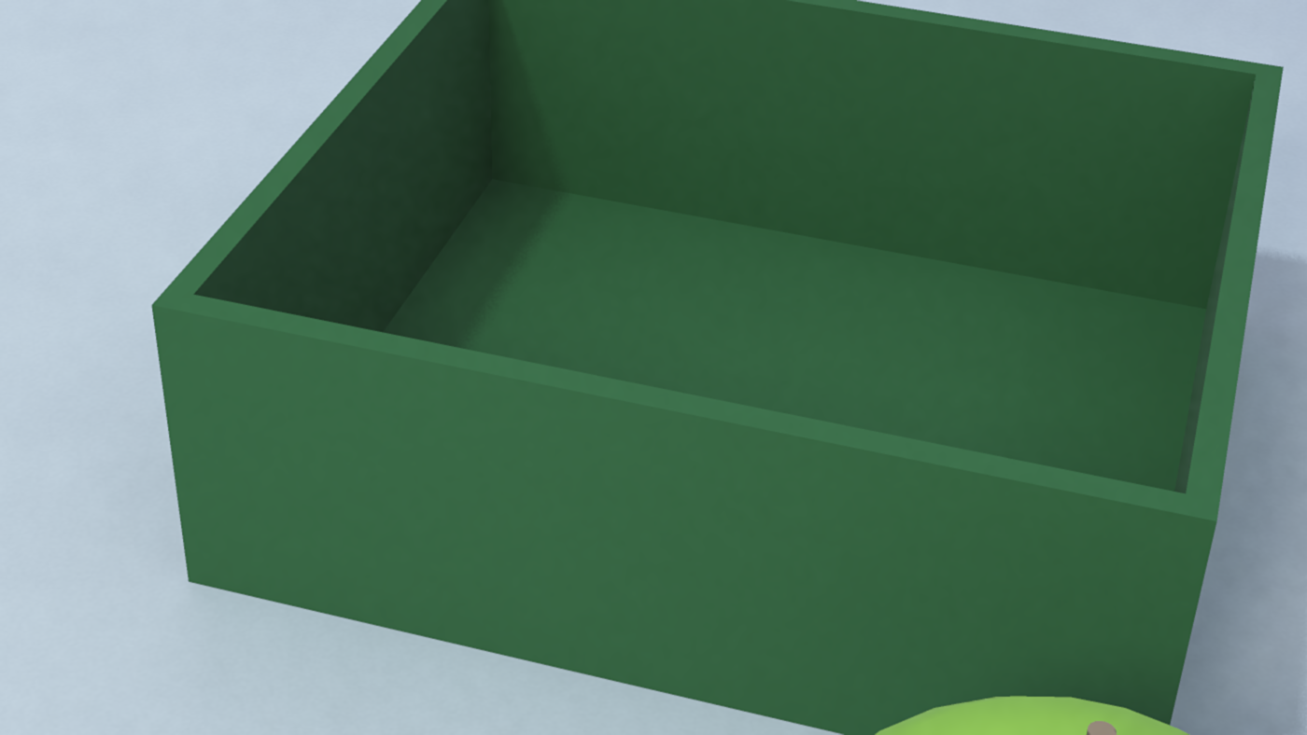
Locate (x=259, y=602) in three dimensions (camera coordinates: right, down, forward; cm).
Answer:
(-5.4, 3.2, 29.8)

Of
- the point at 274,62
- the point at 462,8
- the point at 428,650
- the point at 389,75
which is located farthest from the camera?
the point at 274,62

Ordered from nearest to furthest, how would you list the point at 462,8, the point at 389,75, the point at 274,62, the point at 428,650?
the point at 428,650 < the point at 389,75 < the point at 462,8 < the point at 274,62

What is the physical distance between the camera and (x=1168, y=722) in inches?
10.37

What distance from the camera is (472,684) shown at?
287 mm

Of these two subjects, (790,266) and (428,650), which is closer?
(428,650)

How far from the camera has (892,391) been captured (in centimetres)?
33.6

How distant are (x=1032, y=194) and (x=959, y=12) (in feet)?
0.343

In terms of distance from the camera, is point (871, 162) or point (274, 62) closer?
point (871, 162)

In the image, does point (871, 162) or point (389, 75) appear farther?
point (871, 162)

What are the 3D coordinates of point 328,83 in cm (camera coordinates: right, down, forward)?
(-6.3, -5.5, 41.8)

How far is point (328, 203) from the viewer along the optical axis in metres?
0.314

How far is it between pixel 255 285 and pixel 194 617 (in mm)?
46

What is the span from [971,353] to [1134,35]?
126 mm

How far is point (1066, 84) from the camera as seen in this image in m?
0.342

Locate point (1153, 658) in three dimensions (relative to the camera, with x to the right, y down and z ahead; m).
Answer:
(0.059, 0.035, 0.259)

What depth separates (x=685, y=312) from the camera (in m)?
0.353

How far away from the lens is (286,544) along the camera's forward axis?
0.291 metres

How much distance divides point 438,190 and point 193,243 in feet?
0.149

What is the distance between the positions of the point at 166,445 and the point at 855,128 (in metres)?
0.122

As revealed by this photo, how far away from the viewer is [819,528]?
26.2cm

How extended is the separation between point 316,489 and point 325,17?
180mm

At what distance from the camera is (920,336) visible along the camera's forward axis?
0.349 meters
